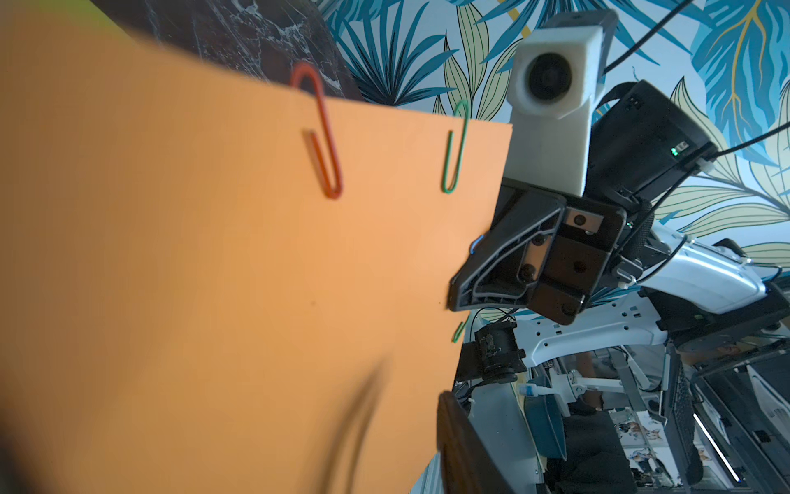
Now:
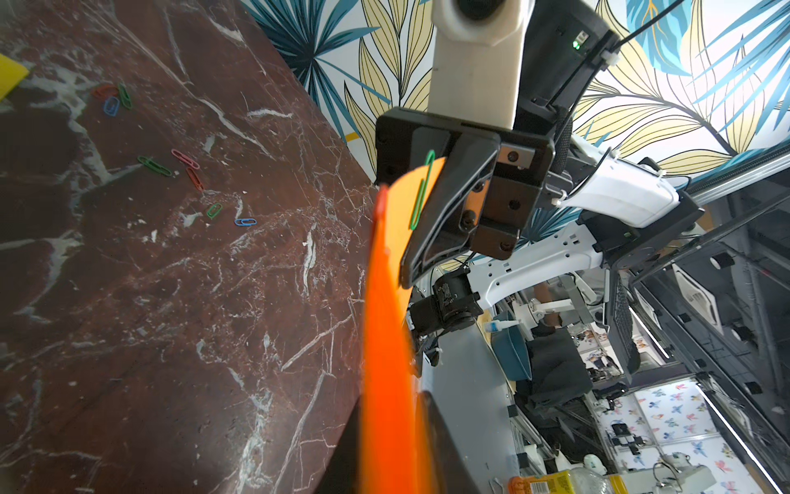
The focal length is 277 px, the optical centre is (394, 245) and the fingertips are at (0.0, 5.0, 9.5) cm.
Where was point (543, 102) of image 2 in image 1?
[627, 193]
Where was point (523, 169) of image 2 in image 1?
[590, 234]
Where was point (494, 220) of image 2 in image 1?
[556, 280]
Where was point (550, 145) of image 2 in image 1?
[621, 215]
